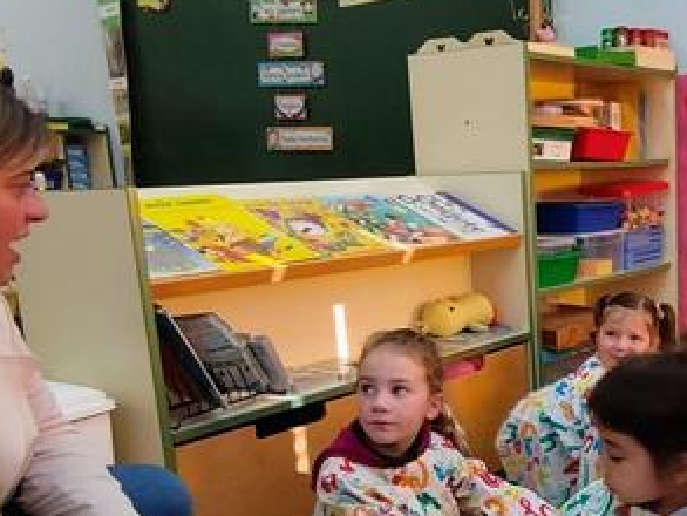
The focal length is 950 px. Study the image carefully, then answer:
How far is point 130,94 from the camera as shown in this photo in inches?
214

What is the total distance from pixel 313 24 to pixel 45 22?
6.18 ft

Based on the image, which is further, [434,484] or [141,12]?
[141,12]

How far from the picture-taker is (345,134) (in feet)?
14.8

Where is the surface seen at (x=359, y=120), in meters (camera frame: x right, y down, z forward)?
(0.11, -0.60, 4.43)

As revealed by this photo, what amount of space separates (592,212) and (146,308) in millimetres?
1679

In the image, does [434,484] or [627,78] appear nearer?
[434,484]

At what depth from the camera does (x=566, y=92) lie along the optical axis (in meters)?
3.32

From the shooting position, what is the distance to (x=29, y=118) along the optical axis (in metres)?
1.48

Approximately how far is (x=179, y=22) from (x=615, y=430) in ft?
13.7

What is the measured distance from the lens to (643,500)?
1.34m

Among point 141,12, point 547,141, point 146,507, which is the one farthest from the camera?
point 141,12

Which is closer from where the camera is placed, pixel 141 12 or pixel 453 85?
pixel 453 85

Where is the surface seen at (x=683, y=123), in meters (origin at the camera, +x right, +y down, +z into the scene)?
(1.26, -0.52, 3.45)

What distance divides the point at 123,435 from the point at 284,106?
2.73 metres

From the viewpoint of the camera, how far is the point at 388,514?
1.88 meters

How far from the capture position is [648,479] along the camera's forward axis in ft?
4.33

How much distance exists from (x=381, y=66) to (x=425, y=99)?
0.98m

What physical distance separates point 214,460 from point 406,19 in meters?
2.49

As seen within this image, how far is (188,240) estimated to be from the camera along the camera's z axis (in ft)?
7.59

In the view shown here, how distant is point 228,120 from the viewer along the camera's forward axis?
4.97 m

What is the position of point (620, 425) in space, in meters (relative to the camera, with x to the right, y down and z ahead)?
(0.39, 0.24, 1.32)

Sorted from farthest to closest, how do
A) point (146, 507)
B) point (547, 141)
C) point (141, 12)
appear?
point (141, 12) → point (547, 141) → point (146, 507)
